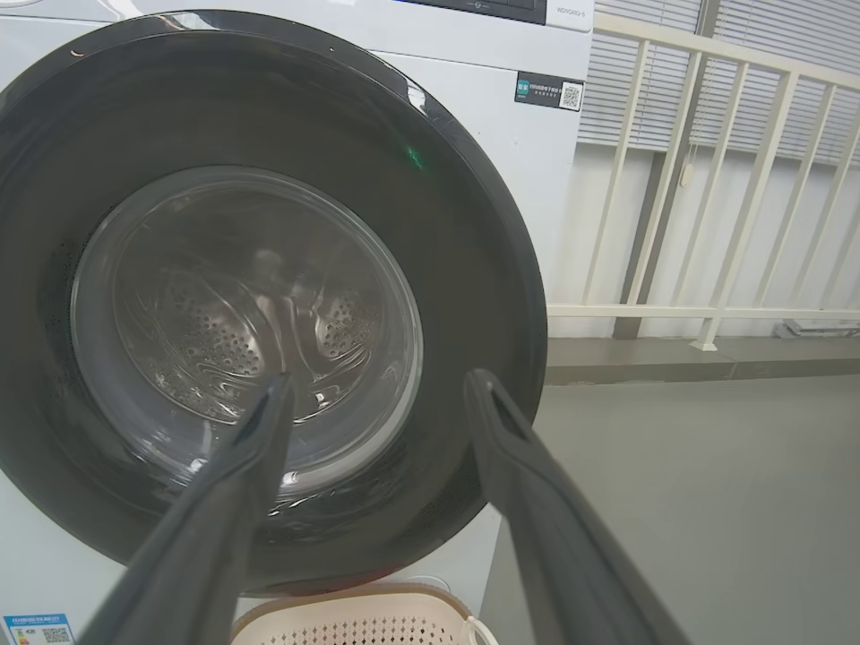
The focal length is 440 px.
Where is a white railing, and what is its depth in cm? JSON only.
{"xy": [843, 83], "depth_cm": 138.7}
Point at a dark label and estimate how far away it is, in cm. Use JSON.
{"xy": [545, 90], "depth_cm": 38.1}
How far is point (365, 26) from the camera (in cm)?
33.7
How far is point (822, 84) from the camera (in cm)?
142.0
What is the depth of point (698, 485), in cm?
100.6
